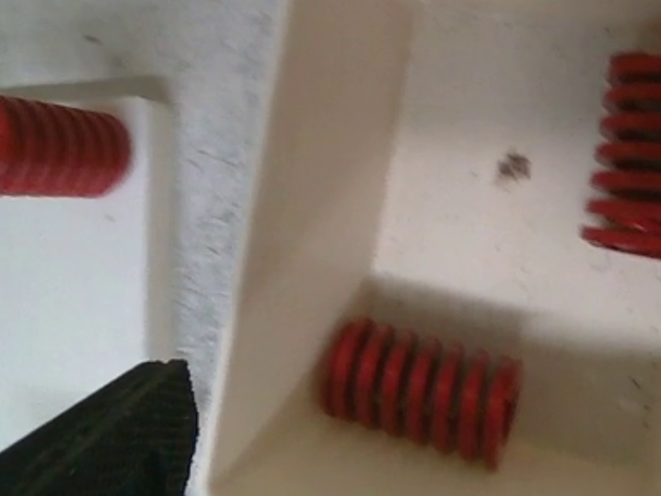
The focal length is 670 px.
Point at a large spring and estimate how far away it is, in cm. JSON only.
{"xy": [48, 150], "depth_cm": 19.3}
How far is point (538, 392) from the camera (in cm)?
19.4
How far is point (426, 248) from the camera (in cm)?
20.6
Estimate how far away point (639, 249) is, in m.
0.164
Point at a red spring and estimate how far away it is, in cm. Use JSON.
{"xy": [395, 381], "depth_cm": 18.0}
